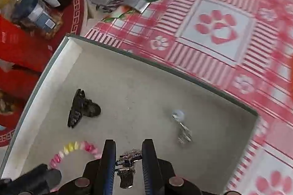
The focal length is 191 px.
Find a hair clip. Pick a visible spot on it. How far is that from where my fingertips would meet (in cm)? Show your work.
Where the fingertips would meet: pixel (129, 150), depth ≈ 12.9 cm
Hair clip: pixel (81, 108), depth ≈ 19.3 cm
Ahead = object depth − fingertip depth = 19.3 − 12.9 = 6.4 cm
Right of the fingertips ≈ -4.8 cm
Down from the fingertips ≈ -2.6 cm
Distance = √(ahead² + right² + down²) = √(6.4² + (-4.8)² + (-2.6)²) = 8.4 cm
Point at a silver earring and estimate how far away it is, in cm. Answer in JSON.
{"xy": [182, 127], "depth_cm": 16.1}
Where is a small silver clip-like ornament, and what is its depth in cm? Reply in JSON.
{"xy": [128, 167], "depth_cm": 12.3}
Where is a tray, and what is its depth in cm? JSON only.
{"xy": [226, 110], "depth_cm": 14.1}
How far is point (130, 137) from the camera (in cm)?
17.6
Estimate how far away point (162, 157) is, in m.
0.161
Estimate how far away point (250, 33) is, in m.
0.161
